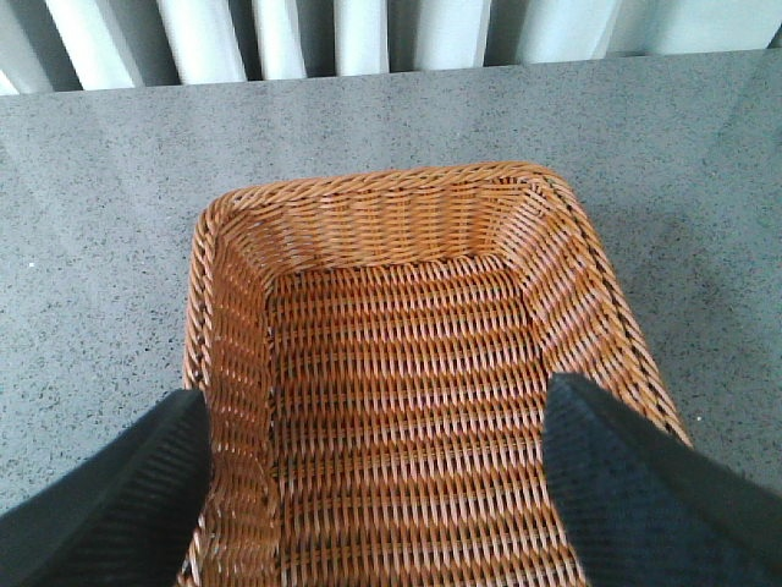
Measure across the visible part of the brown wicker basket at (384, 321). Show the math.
True size: about 24.5 cm
Edge pixels: (185, 375), (658, 373)
Apparent size = sqrt((658 - 185)^2 + (375 - 373)^2) = 473 px
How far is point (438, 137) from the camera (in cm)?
52.7
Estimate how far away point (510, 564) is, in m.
0.31
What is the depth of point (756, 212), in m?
0.48
